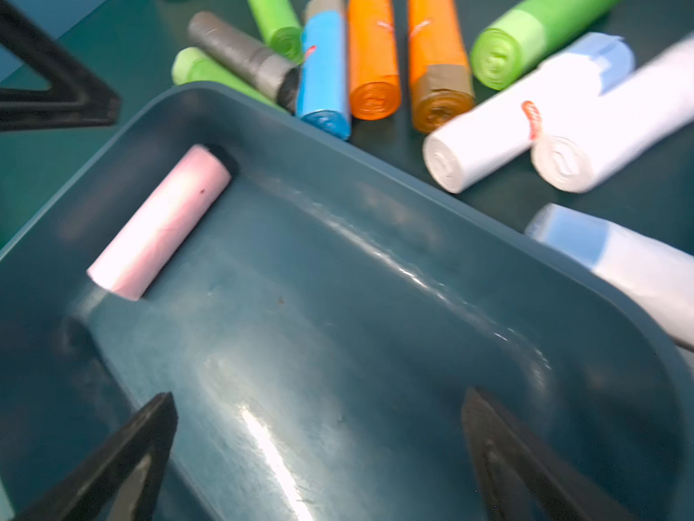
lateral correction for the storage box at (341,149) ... Right
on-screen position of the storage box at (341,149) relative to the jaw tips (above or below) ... Above
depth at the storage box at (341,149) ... 18 centimeters
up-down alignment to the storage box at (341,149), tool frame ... Up by 6 centimeters
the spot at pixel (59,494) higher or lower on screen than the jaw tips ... Lower
